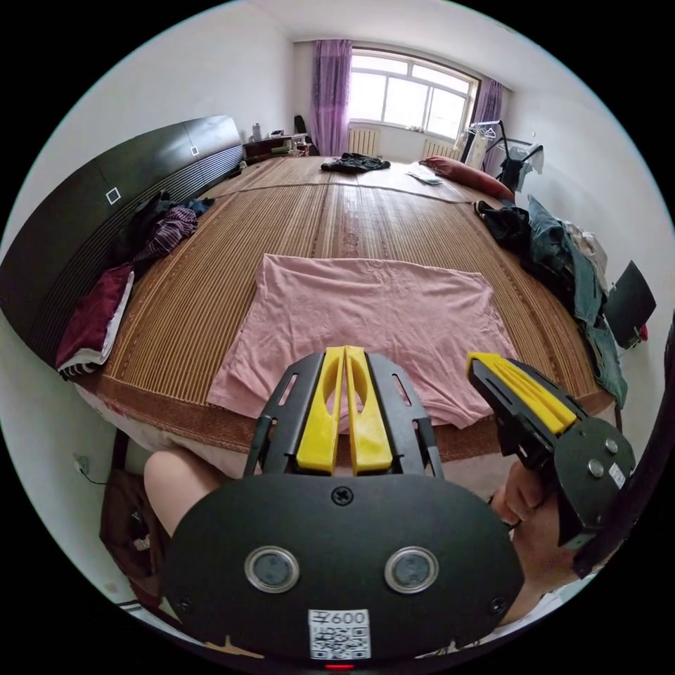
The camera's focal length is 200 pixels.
Along the camera's viewing axis, point [271, 336] is 63.5 centimeters out.
Point [183, 301] is at a depth of 72.1 centimeters.
Weighing point [325, 192] against point [467, 255] for camera distance, the nearer is point [467, 255].
Depth-wise, of point [445, 337] and point [275, 255], the nearer is point [445, 337].
The distance between the lens and point [441, 308] is 73.2 centimeters.
Point [441, 308] lies at a distance from point [183, 301] of about 113.4 centimeters.
